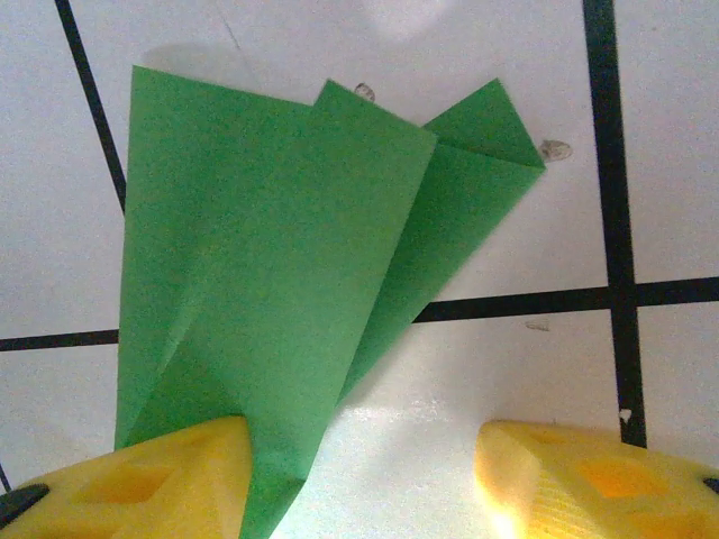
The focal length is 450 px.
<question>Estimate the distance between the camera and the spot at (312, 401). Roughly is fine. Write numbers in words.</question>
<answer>Three inches</answer>
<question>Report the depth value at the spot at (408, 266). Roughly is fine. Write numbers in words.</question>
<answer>Three inches</answer>
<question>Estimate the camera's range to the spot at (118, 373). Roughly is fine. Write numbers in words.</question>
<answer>Five inches</answer>
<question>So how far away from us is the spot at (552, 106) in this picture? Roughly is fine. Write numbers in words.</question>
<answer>Three inches</answer>
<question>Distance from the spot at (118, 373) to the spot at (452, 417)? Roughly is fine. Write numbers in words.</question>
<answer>Four inches</answer>
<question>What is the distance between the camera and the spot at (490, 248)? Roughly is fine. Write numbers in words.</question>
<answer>Three inches</answer>
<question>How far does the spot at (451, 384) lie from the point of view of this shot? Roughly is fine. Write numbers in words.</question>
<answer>Three inches</answer>
